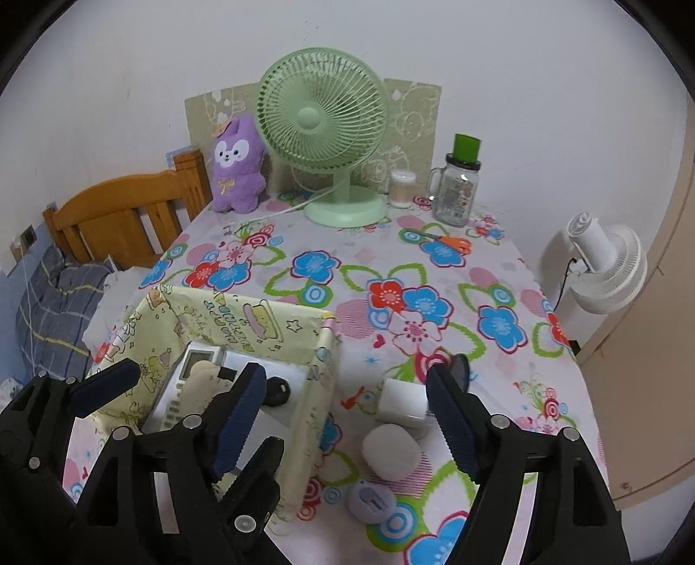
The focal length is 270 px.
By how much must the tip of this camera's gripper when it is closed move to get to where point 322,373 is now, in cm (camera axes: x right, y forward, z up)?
(-1.8, 5.4, -1.7)

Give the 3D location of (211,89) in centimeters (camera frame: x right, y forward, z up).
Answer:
(-31.5, 42.8, 49.0)

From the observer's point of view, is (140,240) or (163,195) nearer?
(163,195)

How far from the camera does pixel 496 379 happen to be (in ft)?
0.888

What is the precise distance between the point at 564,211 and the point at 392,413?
0.800m

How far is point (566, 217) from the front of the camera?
58.9 centimetres

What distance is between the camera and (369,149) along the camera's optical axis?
371 mm

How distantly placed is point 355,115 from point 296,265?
0.248 metres

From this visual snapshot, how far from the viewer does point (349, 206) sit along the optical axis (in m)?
0.515

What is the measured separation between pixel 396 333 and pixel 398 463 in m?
0.159

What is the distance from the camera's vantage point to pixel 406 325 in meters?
0.326

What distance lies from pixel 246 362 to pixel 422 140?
57.4cm

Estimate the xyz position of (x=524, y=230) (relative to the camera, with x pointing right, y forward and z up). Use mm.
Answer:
(532, 648, 200)

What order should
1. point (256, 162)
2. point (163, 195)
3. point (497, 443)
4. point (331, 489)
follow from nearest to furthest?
point (497, 443)
point (331, 489)
point (256, 162)
point (163, 195)

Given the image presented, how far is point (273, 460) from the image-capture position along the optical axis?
0.097 metres

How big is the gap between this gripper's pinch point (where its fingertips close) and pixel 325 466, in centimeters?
14.5

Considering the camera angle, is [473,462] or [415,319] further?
[415,319]

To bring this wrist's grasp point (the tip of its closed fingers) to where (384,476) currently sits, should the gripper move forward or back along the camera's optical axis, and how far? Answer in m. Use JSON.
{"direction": "forward", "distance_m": 0.065}

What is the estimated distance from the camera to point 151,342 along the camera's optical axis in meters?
0.228

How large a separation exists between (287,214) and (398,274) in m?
0.283

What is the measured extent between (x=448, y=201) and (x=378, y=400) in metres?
0.408

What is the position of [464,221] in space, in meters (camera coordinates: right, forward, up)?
(0.245, 0.500, 0.156)

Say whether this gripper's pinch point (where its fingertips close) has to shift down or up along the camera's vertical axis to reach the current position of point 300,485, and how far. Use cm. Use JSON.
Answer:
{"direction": "down", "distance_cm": 9.5}

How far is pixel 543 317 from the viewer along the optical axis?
33.9 cm

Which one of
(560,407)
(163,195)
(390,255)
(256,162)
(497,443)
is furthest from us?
(163,195)

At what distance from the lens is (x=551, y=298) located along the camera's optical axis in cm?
81.4
